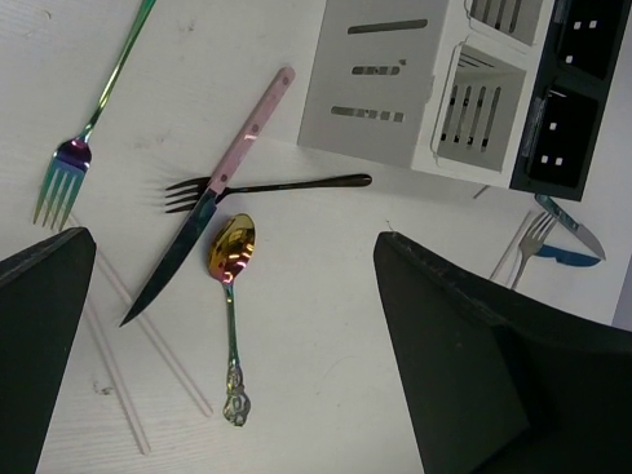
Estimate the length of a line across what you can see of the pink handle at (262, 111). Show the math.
True size ≈ 11.5 cm
Endpoints: (212, 190), (290, 68)
Apparent size = √((290 - 212)² + (190 - 68)²) = 145 px
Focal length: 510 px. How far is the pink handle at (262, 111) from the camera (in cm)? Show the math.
Distance from the camera = focal length × true size / apparent size = 510 × 11.5 / 145 = 40.4 cm
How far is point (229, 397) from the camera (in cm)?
43.8
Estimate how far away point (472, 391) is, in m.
0.087
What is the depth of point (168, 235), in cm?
38.2
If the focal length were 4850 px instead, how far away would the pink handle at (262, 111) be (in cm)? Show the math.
Distance from the camera = focal length × true size / apparent size = 4850 × 11.5 / 145 = 384.7 cm
